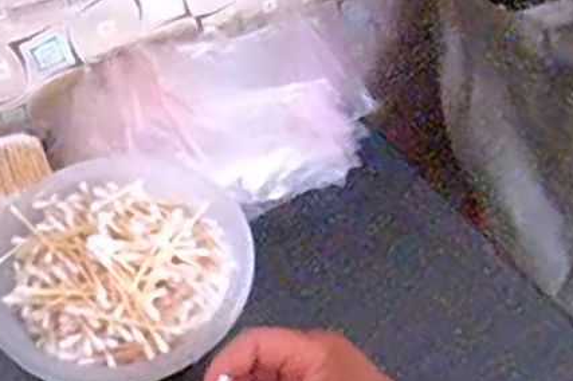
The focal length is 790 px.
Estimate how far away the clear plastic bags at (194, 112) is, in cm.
62.6
